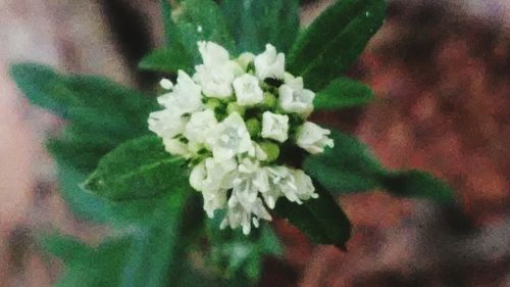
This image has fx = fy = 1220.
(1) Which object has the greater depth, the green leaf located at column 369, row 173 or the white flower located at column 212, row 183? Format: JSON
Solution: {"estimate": "green leaf"}
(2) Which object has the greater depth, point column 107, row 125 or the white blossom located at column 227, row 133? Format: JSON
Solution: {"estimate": "point column 107, row 125"}
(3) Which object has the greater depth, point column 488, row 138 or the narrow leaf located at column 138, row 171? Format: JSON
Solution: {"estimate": "point column 488, row 138"}
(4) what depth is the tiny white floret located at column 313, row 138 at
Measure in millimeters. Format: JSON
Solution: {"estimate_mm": 138}
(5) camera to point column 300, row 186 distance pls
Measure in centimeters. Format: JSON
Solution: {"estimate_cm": 13.9}
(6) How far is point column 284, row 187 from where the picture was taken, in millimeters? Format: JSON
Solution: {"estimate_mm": 138}
